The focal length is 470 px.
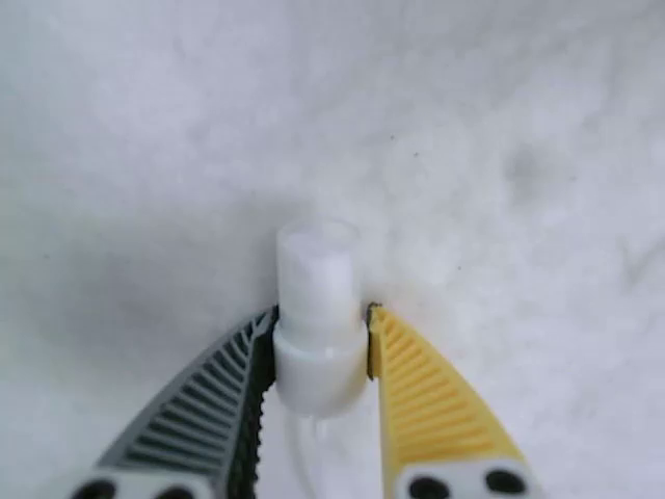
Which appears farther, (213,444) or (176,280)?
(176,280)

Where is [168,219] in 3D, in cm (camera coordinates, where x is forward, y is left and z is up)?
(11.7, 4.1, 0.8)

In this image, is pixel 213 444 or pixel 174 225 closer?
pixel 213 444

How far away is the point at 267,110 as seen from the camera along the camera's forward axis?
10.6 centimetres

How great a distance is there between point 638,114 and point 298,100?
7.7cm

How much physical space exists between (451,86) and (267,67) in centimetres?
4.1

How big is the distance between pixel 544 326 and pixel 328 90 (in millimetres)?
84

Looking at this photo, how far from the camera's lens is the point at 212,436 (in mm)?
84

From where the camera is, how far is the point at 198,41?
0.332 feet

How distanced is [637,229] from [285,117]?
9.1 centimetres

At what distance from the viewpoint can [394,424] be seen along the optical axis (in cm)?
8.8

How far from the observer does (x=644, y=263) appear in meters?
0.121

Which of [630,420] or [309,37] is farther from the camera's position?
[630,420]

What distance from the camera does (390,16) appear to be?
9.9cm

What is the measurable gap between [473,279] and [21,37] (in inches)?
4.68

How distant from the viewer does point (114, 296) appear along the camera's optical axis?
0.411 feet

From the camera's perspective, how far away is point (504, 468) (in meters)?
0.074

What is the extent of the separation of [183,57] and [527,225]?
0.089 meters

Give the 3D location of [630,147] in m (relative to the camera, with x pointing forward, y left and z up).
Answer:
(0.109, -0.069, 0.024)

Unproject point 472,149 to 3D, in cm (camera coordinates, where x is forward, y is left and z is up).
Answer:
(11.0, -3.2, 2.4)

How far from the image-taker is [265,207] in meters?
0.115
